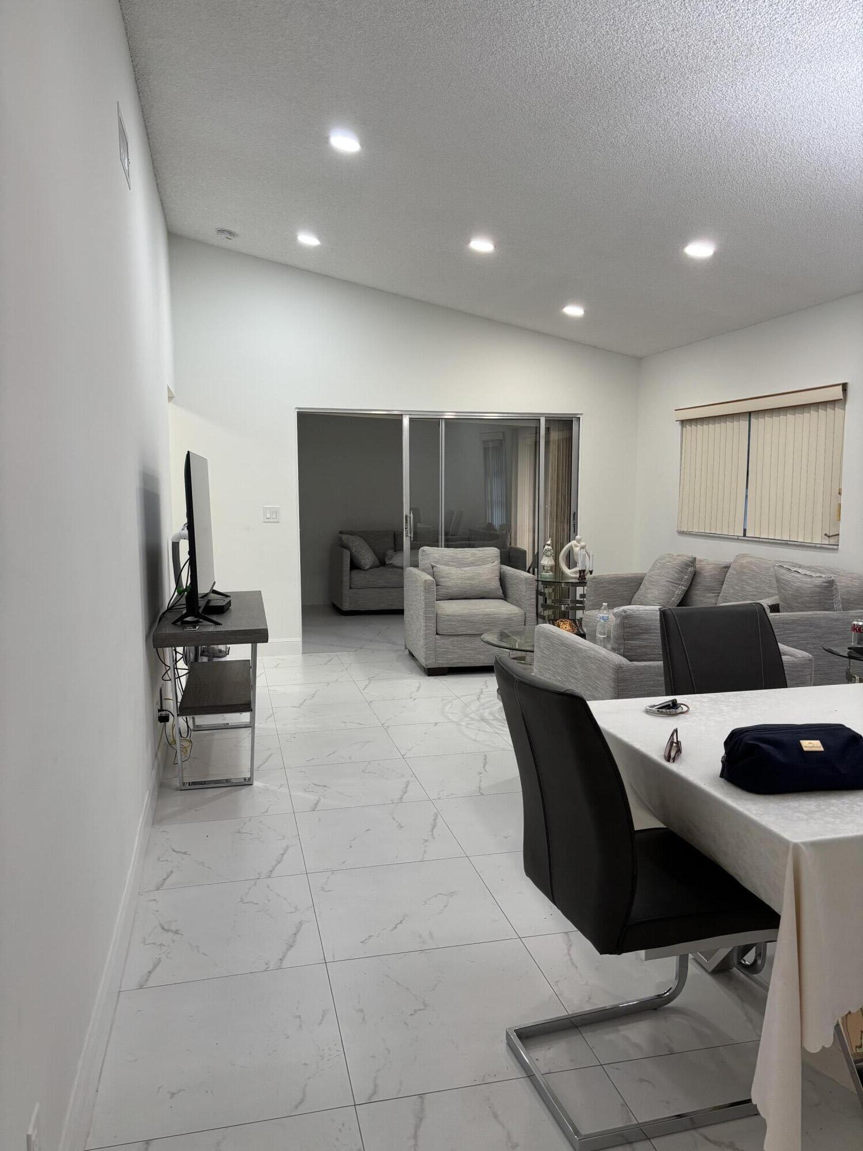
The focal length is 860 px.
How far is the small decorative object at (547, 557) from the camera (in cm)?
703.3
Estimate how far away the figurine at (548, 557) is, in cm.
703.3
